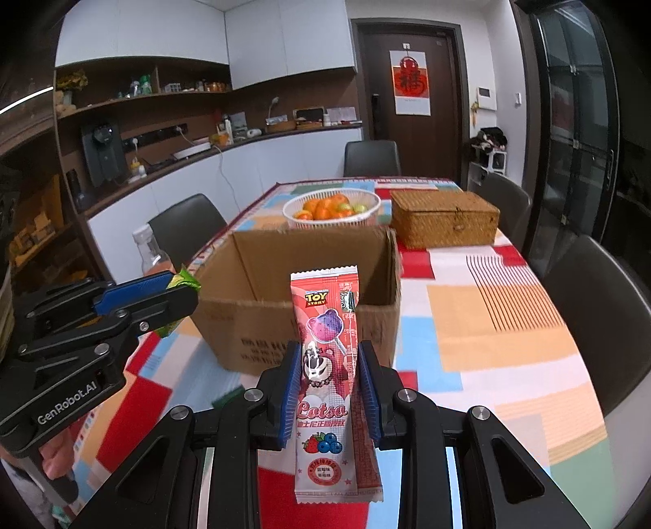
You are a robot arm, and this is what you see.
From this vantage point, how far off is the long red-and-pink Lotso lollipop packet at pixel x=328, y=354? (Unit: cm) Roughly 11.2 centimeters.
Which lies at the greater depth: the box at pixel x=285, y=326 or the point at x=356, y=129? I'd go with the point at x=356, y=129.
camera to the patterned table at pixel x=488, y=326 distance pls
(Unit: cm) I'd estimate 34.2 centimeters.
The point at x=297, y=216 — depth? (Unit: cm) 64.5 centimeters from the camera.
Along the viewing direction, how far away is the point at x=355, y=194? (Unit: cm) Close to 72.0 centimeters.
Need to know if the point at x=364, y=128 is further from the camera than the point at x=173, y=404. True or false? True.
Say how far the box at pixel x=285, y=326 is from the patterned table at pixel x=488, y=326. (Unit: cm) Somewhere around 32.1 centimeters.
